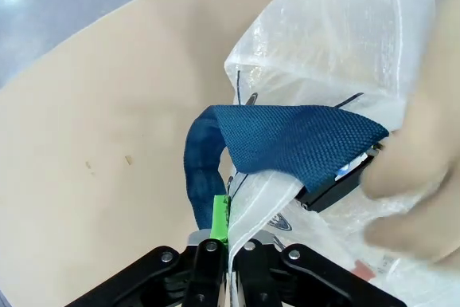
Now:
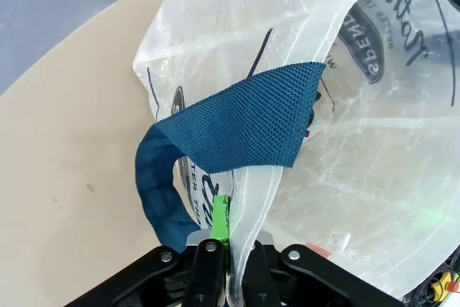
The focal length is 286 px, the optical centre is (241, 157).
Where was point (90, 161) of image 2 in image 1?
[136, 132]
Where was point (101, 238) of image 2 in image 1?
[132, 211]
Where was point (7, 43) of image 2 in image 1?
[71, 0]
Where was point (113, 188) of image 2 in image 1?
[155, 164]
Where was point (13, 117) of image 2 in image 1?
[64, 73]
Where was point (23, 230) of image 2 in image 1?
[53, 187]
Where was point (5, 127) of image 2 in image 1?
[55, 82]
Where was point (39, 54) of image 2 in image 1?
[102, 17]
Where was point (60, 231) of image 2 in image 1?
[92, 196]
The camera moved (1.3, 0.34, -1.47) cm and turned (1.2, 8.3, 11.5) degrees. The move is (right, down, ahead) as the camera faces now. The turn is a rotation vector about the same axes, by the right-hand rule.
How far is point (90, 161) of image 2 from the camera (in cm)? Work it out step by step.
Same point in image 1: (136, 132)
Lens distortion: too large to triangulate
Estimated depth ≈ 34.9 cm
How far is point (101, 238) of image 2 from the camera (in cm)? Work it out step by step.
Same point in image 1: (132, 211)
Lens distortion: too large to triangulate
Estimated depth ≈ 35.5 cm
